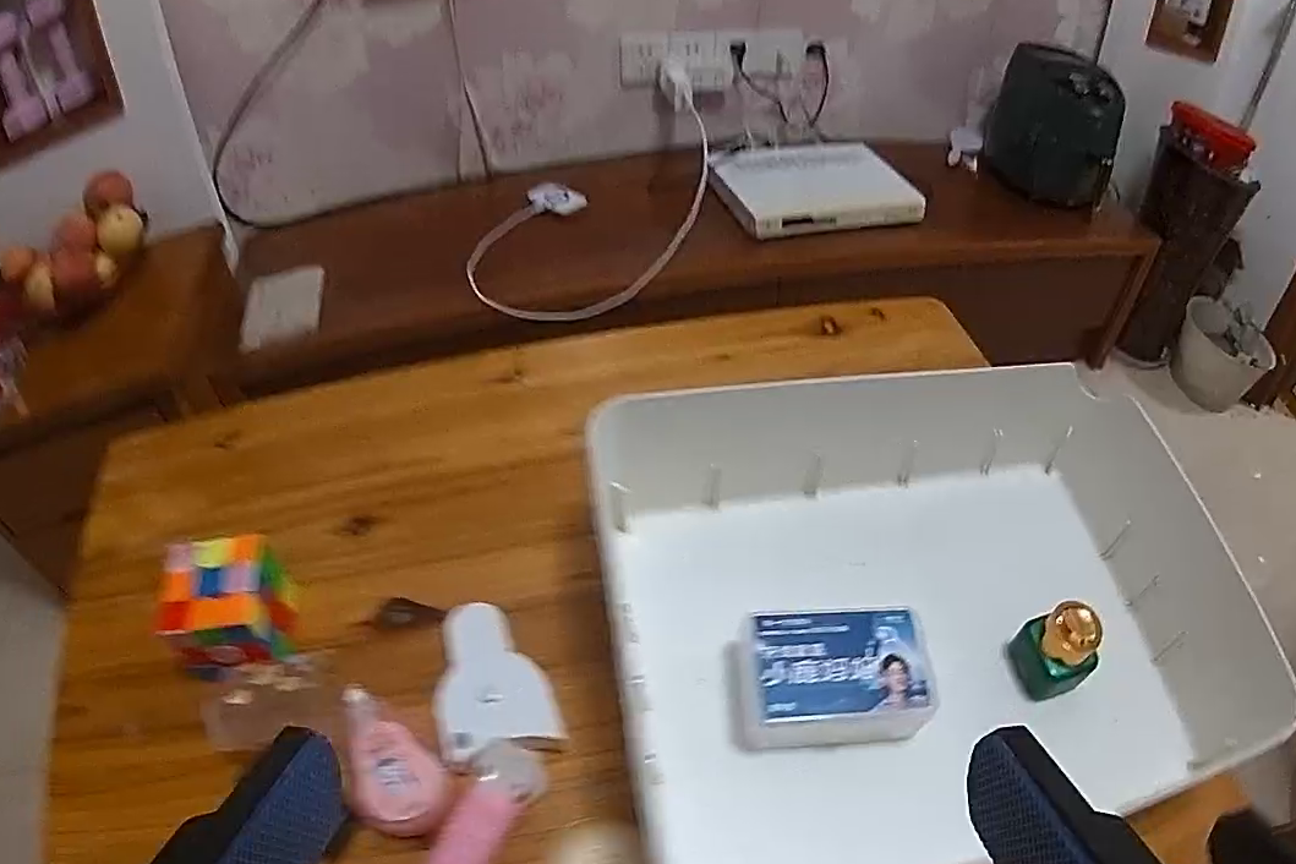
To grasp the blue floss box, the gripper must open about 6 cm.
